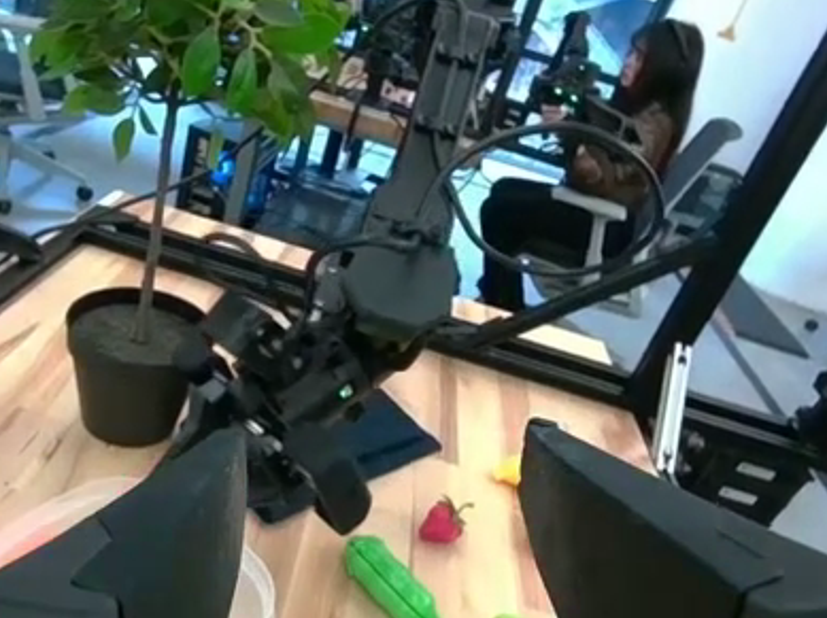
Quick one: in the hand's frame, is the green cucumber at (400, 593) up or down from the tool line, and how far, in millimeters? 286 millimeters down
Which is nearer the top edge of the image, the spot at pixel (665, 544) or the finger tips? the finger tips
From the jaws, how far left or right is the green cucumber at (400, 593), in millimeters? 50 millimeters right
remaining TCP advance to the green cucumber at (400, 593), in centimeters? approximately 30.3 centimeters
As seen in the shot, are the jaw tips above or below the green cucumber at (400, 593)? above
